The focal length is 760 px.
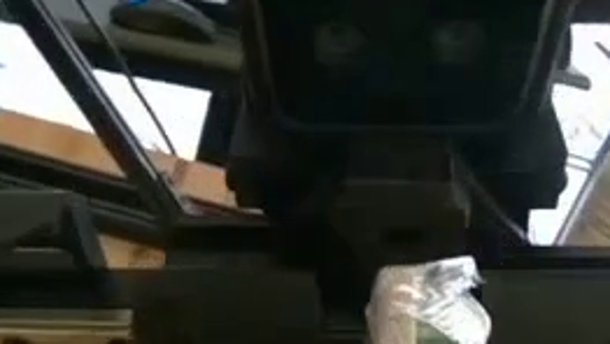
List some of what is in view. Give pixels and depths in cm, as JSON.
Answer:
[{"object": "blurred toothbrush", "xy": [422, 342], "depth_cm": 9.3}]

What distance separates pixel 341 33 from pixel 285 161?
1.04 inches

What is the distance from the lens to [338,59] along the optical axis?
0.393ft

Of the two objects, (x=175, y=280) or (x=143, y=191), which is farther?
(x=143, y=191)

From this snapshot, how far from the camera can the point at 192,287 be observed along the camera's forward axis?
0.12m

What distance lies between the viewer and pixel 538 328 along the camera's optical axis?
0.369ft

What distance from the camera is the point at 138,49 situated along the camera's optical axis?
89.9cm

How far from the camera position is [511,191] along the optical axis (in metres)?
0.13

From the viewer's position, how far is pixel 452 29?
0.378 ft

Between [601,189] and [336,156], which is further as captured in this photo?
[601,189]

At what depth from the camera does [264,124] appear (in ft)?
0.43

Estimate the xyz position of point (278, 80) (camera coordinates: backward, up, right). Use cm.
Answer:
(-12.3, 1.4, -0.4)

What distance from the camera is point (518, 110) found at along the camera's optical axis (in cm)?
12.5

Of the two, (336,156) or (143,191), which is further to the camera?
(143,191)

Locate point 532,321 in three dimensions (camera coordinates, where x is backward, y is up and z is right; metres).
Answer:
(-0.112, -0.023, 0.035)

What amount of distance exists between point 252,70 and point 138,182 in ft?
1.69

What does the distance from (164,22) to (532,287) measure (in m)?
0.87

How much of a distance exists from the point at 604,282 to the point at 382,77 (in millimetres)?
47
